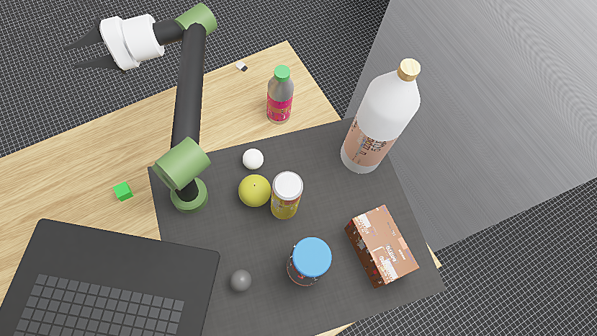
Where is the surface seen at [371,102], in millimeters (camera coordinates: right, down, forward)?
(118, -104, 640)

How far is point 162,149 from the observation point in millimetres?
830

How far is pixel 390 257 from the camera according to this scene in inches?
27.98

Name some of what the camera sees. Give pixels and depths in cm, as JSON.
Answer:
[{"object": "bottle", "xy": [382, 117], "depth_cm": 64.2}, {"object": "can", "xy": [286, 195], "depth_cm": 67.6}, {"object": "box", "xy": [380, 246], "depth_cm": 71.6}, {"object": "laptop", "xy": [105, 290], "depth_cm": 70.5}]

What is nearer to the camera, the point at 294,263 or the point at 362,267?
the point at 294,263

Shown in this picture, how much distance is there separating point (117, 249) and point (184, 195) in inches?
6.48

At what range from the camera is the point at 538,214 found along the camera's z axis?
1785 millimetres

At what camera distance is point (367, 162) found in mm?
796

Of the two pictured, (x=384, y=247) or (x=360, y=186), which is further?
(x=360, y=186)

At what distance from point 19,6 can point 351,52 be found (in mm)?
1677

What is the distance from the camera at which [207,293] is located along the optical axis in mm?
720

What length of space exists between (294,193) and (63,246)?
17.28 inches

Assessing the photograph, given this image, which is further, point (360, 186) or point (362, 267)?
point (360, 186)

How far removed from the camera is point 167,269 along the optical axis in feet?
2.393

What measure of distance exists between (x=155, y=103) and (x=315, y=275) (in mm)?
515

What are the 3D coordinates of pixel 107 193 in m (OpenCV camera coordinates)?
(-0.377, 0.050, 0.784)

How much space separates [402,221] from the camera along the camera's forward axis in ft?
2.684

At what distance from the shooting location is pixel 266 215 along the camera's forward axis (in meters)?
0.797
